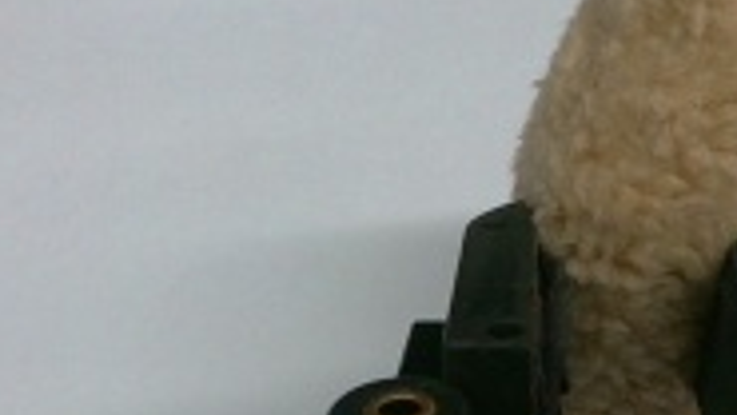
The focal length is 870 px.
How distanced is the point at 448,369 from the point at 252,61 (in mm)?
209

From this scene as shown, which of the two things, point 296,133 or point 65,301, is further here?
point 296,133

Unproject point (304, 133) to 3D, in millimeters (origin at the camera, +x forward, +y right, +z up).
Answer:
(250, -16, 20)

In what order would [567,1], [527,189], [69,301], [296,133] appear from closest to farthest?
[527,189] → [69,301] → [296,133] → [567,1]

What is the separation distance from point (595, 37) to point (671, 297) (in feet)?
0.097

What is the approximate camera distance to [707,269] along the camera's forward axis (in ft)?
0.292

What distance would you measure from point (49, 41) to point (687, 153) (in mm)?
242

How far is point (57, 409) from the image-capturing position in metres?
0.200

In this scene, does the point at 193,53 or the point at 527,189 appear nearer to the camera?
the point at 527,189

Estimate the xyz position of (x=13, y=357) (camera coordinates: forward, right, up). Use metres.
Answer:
(0.211, -0.077, -0.034)

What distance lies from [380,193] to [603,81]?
145 mm

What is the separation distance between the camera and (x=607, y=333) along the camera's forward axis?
9.3cm

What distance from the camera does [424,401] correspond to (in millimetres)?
73

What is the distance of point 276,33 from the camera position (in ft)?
0.921

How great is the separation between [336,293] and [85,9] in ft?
0.468

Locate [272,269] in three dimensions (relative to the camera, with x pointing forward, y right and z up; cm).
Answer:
(22.0, -2.2, -1.5)

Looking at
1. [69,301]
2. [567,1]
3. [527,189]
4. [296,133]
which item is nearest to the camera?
[527,189]

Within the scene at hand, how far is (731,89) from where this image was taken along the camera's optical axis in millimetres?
82

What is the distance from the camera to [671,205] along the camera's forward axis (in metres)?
0.088

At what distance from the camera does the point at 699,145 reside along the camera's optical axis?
8.5cm

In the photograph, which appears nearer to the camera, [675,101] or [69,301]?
[675,101]

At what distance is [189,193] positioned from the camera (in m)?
0.239

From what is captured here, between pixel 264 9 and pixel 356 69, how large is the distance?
0.043m
